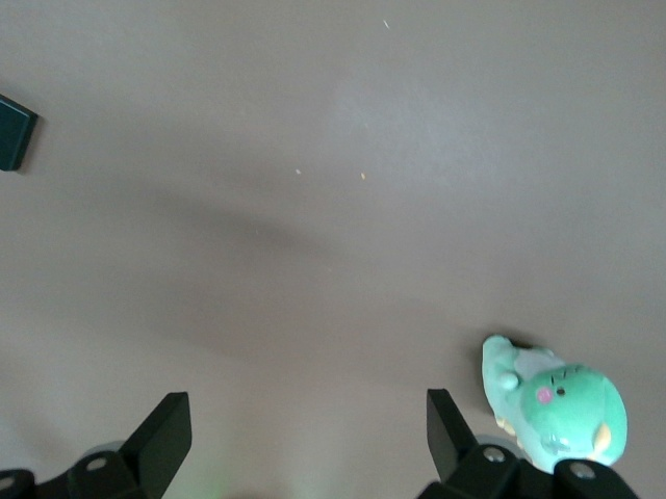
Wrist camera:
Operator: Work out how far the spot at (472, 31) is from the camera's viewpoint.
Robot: 0.471 meters
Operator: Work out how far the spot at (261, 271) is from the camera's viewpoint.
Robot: 0.556 meters
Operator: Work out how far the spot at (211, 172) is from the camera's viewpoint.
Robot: 0.523 meters
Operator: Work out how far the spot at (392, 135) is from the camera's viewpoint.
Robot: 0.505 meters
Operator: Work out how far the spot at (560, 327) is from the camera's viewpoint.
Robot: 0.565 meters
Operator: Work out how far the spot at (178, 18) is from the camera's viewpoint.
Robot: 0.476 meters
